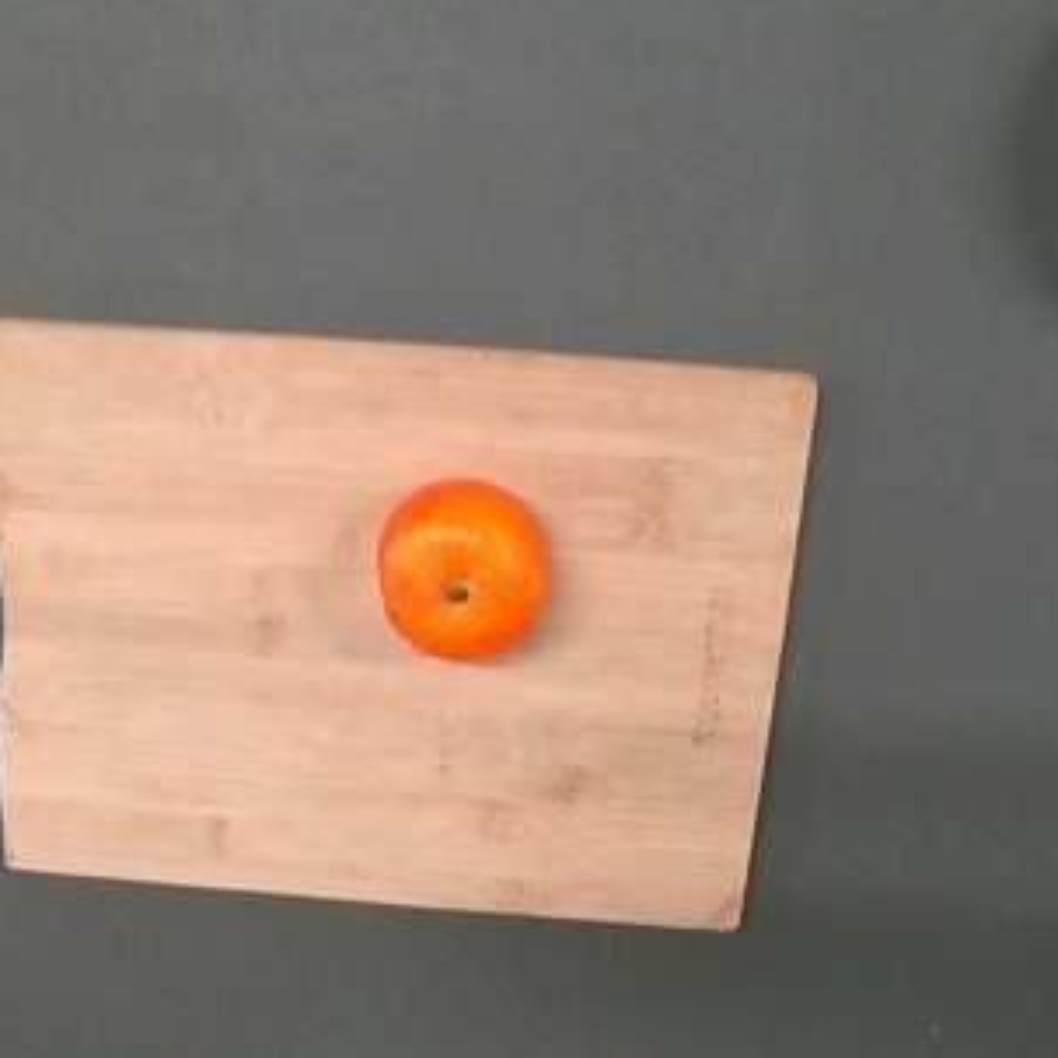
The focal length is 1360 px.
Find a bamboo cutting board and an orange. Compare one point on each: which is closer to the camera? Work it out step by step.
Bamboo cutting board: pixel (218, 724), depth ≈ 58.0 cm
Orange: pixel (459, 542), depth ≈ 49.6 cm
Depths: 49.6 < 58.0
Answer: orange
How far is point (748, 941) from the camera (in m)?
0.608
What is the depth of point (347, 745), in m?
0.579
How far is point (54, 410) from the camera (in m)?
0.541
